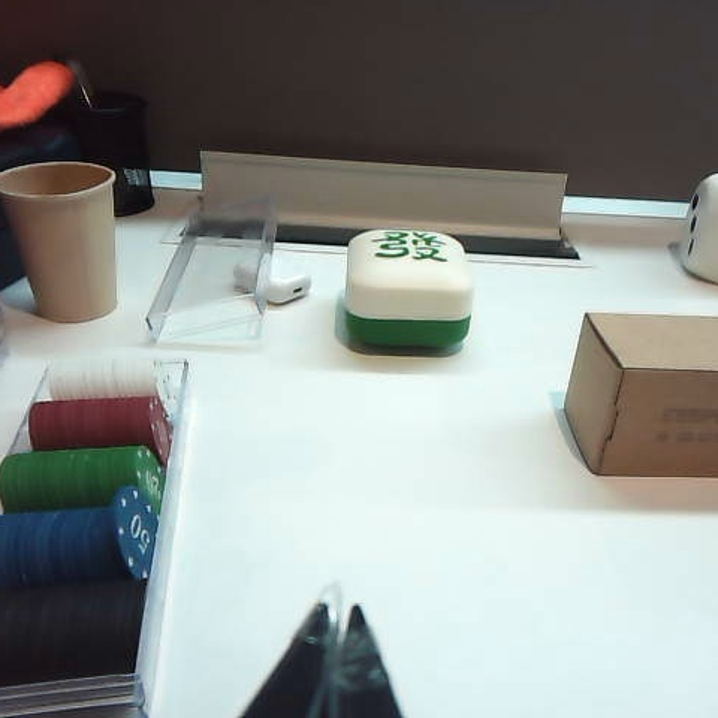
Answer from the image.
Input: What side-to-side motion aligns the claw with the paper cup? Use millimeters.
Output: 208 millimeters to the left.
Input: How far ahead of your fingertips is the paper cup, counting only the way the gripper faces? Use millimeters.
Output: Approx. 352 millimeters.
